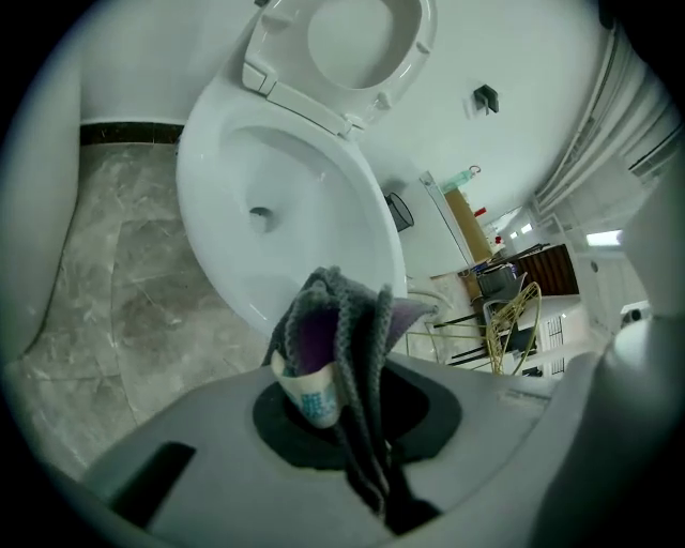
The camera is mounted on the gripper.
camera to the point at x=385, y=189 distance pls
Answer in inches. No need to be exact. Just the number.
46
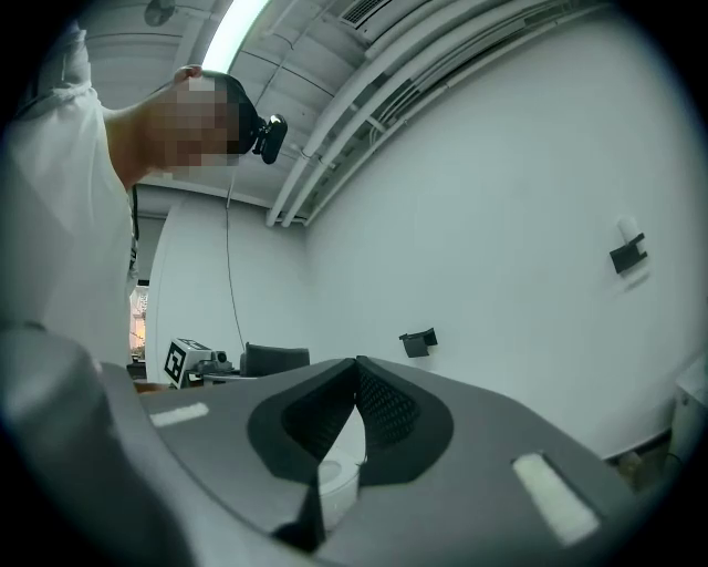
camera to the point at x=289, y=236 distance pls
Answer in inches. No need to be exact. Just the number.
76
